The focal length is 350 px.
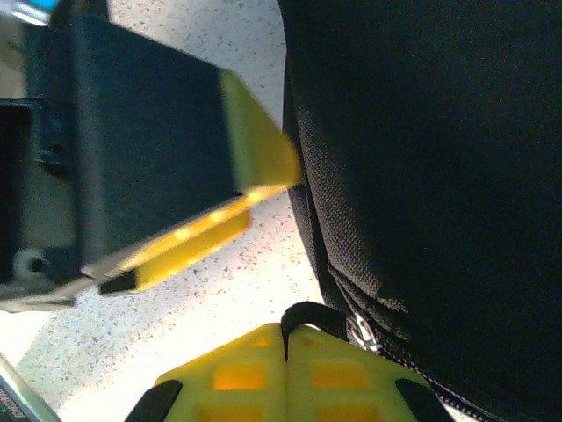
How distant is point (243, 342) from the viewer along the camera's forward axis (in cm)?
7.9

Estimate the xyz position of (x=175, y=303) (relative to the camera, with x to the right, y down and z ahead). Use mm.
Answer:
(-81, 67, 259)

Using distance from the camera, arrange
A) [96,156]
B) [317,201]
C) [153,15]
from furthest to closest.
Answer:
[153,15] → [317,201] → [96,156]

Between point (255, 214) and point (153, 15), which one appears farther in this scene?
point (153, 15)

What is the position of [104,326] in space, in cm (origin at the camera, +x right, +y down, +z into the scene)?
(-15.1, 9.5, 28.9)

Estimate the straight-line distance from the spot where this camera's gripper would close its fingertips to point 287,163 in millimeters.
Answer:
53

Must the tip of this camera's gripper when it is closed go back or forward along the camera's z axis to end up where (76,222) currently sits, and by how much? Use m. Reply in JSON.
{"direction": "back", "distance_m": 0.019}

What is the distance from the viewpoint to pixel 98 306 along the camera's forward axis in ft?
0.959

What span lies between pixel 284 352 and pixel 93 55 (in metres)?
0.077

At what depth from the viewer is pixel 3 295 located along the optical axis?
70 mm

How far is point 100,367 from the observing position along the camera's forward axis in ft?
0.948

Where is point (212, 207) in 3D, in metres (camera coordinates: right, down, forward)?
(-0.016, -0.002, 0.080)

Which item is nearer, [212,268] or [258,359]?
[258,359]

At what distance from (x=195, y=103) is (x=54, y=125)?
0.104ft

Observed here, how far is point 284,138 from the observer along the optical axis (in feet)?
0.360

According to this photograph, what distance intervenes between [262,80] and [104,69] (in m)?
0.172

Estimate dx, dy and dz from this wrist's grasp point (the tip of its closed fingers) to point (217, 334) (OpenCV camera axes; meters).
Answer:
(-0.047, 0.050, 0.150)

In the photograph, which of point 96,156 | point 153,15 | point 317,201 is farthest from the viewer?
point 153,15

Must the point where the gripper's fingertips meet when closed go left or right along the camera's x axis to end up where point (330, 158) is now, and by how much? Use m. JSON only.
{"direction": "right", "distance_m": 0.022}

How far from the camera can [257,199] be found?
9.8 cm

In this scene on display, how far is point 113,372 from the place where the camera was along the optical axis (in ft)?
0.927

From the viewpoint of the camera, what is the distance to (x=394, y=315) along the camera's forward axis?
15.1 cm

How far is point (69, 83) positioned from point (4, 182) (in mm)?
27

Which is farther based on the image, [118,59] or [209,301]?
[209,301]

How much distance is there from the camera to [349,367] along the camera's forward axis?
70 mm
